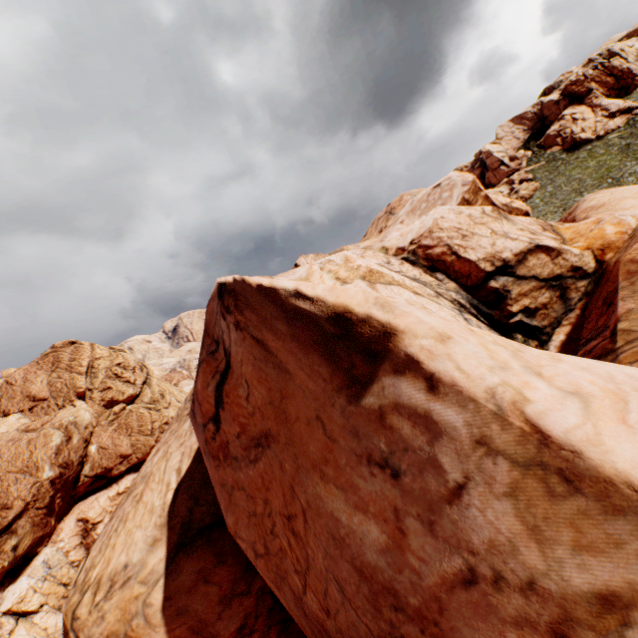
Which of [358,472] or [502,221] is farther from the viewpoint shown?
[502,221]

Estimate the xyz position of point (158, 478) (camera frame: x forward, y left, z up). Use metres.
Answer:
(11.77, 5.94, -5.87)

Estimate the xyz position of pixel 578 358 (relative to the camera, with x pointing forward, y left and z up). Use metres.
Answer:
(4.44, -3.62, -0.55)

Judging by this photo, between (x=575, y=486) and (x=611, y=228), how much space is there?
17884 millimetres

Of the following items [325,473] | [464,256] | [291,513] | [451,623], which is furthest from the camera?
[464,256]

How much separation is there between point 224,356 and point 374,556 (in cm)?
454

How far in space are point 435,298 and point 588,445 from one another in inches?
437

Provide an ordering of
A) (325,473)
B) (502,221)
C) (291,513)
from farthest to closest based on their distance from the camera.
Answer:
(502,221)
(291,513)
(325,473)

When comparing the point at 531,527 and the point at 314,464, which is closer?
the point at 531,527

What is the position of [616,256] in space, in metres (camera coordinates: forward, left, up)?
(13.70, -12.78, 2.68)

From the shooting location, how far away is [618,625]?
9.01 ft

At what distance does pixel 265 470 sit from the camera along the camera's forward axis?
6129 millimetres

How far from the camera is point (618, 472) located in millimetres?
2756

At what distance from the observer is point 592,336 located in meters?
12.1

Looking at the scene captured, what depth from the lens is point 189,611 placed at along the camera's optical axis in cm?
872

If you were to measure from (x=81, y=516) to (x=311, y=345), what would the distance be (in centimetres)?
6147

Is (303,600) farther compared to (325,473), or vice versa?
(303,600)

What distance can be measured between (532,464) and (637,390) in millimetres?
1546

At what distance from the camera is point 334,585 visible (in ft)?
15.5

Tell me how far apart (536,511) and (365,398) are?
6.46ft

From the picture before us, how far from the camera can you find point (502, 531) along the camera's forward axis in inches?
125

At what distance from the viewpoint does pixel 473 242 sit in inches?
608

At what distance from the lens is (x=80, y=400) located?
52.9 metres
